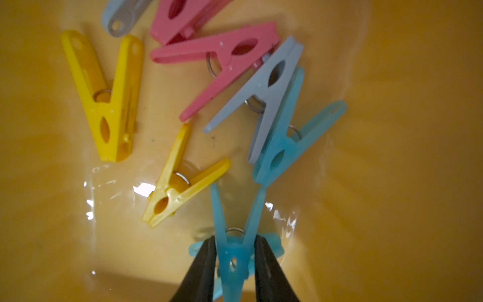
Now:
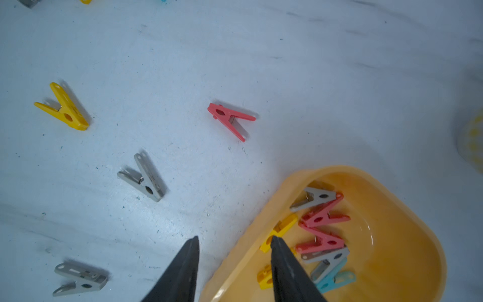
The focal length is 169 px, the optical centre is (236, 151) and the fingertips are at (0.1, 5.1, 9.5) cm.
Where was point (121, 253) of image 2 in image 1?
out of view
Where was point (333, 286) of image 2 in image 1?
[297, 148]
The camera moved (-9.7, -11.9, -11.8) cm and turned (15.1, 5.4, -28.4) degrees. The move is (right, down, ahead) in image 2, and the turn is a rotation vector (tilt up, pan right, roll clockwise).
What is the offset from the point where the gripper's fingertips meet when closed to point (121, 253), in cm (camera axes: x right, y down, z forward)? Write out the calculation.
In image 1: out of view, so can't triangulate
Estimated depth ≈ 20.1 cm
Right of the camera ≈ -13.6 cm
Down from the camera ≈ 11.3 cm
From the fingertips = (right, down, depth) - fingertips = (-13.6, 11.3, 20.1) - (0.1, 5.1, 9.5) = (-13.7, 6.2, 10.6) cm
Between the fingers? no
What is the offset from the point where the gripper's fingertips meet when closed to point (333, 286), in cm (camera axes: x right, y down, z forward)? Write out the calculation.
In image 1: (297, 148)
Lens distortion: small, but non-square pixels can throw off triangulation
Estimated depth ≈ 20.3 cm
Right of the camera ≈ 11.8 cm
Down from the camera ≈ 15.1 cm
From the fingertips = (right, down, depth) - fingertips = (11.8, 15.1, 20.3) - (0.1, 5.1, 9.5) = (11.7, 10.0, 10.8) cm
Between the fingers? no
